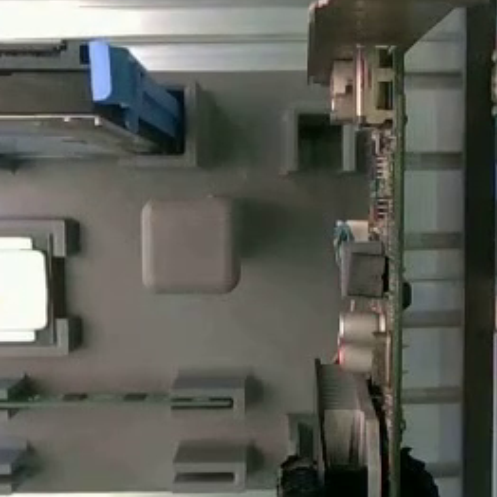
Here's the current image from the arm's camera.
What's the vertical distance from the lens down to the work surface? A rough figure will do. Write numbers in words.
three hundred seventy-two millimetres

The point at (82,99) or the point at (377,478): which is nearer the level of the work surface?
the point at (82,99)

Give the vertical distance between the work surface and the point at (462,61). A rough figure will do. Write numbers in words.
zero millimetres

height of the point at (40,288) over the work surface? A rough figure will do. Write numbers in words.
twenty-three millimetres

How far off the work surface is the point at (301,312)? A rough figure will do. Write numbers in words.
zero millimetres

